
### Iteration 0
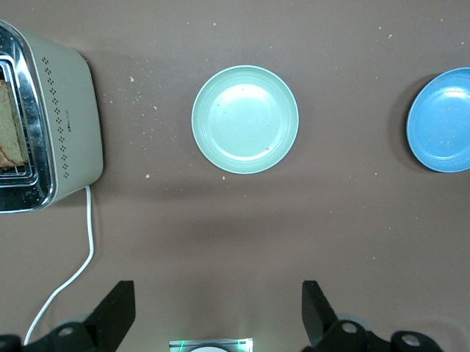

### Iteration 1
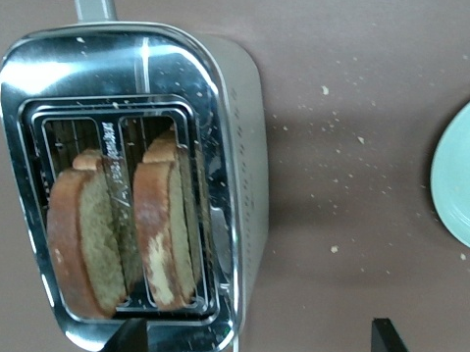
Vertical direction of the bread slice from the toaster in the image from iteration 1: down
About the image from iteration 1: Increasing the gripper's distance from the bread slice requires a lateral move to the right.

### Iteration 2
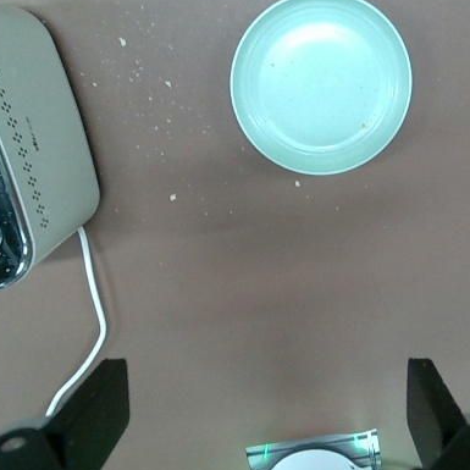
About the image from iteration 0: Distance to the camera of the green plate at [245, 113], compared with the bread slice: farther.
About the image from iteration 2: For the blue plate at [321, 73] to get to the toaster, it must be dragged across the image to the left.
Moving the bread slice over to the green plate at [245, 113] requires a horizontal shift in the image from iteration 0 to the right.
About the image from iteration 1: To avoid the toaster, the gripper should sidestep right.
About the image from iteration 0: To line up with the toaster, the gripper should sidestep left.
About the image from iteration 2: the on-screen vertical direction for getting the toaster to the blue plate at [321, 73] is up
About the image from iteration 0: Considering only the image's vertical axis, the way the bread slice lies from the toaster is down.
